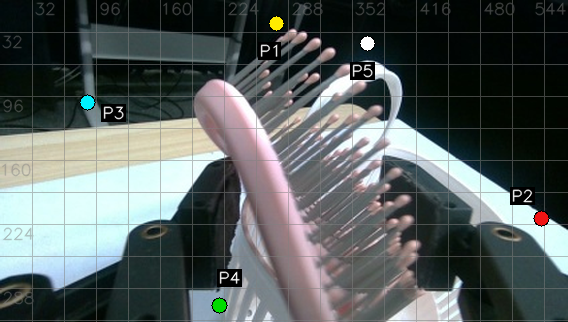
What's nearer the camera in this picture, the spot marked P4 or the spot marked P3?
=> The spot marked P4 is closer.
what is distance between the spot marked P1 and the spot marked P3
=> Best guess: 139.8 cm.
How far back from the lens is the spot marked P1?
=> About 216.4 cm.
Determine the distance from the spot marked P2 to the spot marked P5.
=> 116.2 cm
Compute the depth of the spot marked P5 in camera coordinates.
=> 138.2 cm, roughly.
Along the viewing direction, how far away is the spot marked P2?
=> It's about 41.3 cm away.
